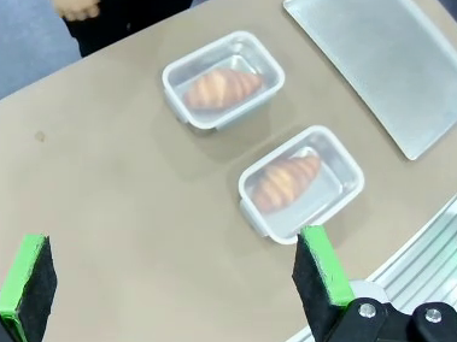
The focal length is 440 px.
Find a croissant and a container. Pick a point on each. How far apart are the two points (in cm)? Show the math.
Croissant: pixel (224, 87), depth: about 73.4 cm
Container: pixel (339, 181), depth: about 70.5 cm
Difference across the image: about 25.2 cm
Depth difference = 73.4 - 70.5 = 2.9 cm
Total distance = sqrt(difference across the image^2 + depth difference^2) = sqrt(25.2^2 + 2.9^2) = 25.4 cm
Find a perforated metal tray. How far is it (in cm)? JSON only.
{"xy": [382, 42], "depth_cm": 84.5}
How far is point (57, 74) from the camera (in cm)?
77.4
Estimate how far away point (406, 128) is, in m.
0.763
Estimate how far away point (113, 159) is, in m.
0.713
